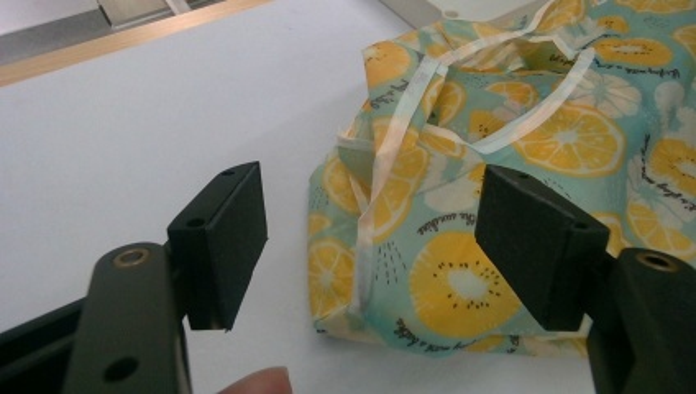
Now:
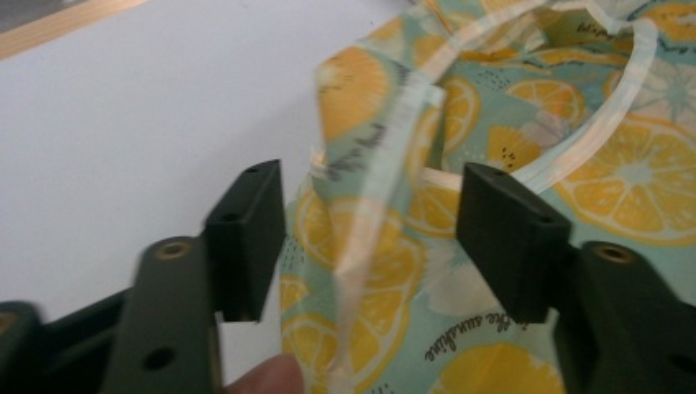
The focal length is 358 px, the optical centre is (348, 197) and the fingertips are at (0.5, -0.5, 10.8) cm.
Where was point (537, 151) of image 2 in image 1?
[502, 124]
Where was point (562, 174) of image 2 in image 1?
[517, 137]
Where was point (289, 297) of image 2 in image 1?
[315, 227]
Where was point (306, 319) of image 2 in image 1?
[328, 241]
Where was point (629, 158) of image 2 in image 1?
[564, 128]
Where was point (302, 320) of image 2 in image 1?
[325, 242]
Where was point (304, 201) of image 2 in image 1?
[330, 164]
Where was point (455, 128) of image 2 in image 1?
[447, 112]
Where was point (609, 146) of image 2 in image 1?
[551, 121]
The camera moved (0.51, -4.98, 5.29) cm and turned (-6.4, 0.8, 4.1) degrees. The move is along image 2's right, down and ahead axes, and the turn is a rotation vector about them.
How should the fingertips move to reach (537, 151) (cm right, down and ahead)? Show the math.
Same point in image 1: (502, 124)
Lens distortion: small
Corrected for the turn = (502, 124) rotated by (6.4, -0.8, -4.1) degrees = (494, 71)
Shift in y = 71 - 151 = -80 px
Pixels from centre = 71 - 197 = -126 px
Depth = (focal length * move down - pixels from centre * move ahead) / shift = (358 * (-4.98) - (-126) * 5.29) / (-80) = (-1782.84 - (-666.54)) / (-80) = -1116.3 / (-80) = 14.0 cm
Right of the camera = (x - centre x) * depth / focal length = (537 - 348) * 14.0 / 358 = 7.4 cm
Down from the camera = (y - centre y) * depth / focal length = (151 - 197) * 14.0 / 358 = -1.8 cm
From the fingertips = (right, down, depth) - fingertips = (7.4, -1.8, 14.0) - (0.5, -0.5, 10.8) = (6.9, -1.3, 3.2) cm
Would closing now pinch that exact spot? no
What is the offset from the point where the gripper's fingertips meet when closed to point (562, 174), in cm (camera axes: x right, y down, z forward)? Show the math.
Same point in image 1: (517, 137)
Lens distortion: small
Corrected for the turn = (517, 137) rotated by (6.4, -0.8, -4.1) degrees = (509, 83)
Shift in y = 83 - 174 = -91 px
Pixels from centre = 83 - 197 = -114 px
Depth = (focal length * move down - pixels from centre * move ahead) / shift = (358 * (-4.98) - (-114) * 5.29) / (-91) = (-1782.84 - (-603.06)) / (-91) = -1179.78 / (-91) = 13.0 cm
Right of the camera = (x - centre x) * depth / focal length = (562 - 348) * 13.0 / 358 = 7.8 cm
Down from the camera = (y - centre y) * depth / focal length = (174 - 197) * 13.0 / 358 = -0.8 cm
From the fingertips = (right, down, depth) - fingertips = (7.8, -0.8, 13.0) - (0.5, -0.5, 10.8) = (7.3, -0.3, 2.2) cm
Would closing now pinch that exact spot? no
